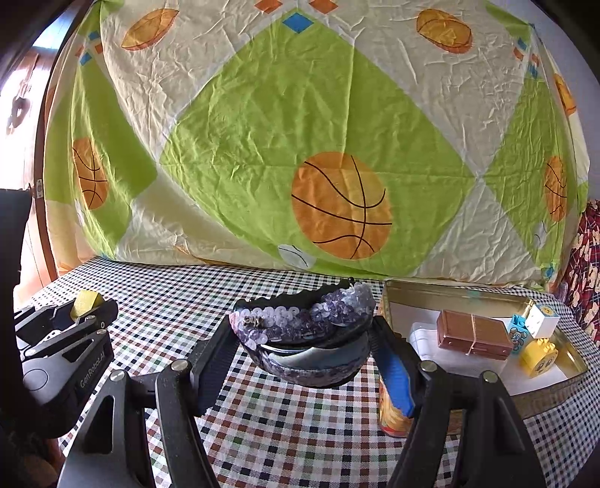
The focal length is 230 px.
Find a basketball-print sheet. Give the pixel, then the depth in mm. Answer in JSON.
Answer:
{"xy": [300, 150], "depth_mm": 294}

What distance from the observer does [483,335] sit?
142mm

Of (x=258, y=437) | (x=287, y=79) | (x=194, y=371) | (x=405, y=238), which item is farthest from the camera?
(x=405, y=238)

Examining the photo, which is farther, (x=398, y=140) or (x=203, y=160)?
(x=203, y=160)

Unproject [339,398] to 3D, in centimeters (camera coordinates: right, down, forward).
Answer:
(3.4, 12.5, 17.8)

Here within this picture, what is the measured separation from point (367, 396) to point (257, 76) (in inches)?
16.35

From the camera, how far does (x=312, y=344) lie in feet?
0.289

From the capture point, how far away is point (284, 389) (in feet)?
0.610

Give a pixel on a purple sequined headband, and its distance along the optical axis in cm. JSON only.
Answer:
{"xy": [303, 323], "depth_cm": 9.5}

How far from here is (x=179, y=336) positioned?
22.9 cm

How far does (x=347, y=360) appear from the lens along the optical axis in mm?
85

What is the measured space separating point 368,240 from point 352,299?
25.3 cm

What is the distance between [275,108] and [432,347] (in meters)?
0.340

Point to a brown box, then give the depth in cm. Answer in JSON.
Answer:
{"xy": [473, 334], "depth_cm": 14.5}

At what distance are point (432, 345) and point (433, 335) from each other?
15 mm

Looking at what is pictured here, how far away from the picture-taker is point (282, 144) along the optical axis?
29.2 centimetres

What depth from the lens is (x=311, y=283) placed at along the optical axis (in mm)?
376

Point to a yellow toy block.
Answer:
[539, 356]

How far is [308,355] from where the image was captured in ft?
0.274

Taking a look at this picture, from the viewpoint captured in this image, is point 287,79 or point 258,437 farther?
point 287,79

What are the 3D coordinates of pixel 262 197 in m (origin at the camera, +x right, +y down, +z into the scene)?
(-0.058, -0.088, 0.323)

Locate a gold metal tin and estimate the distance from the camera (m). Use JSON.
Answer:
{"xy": [450, 291], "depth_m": 0.278}
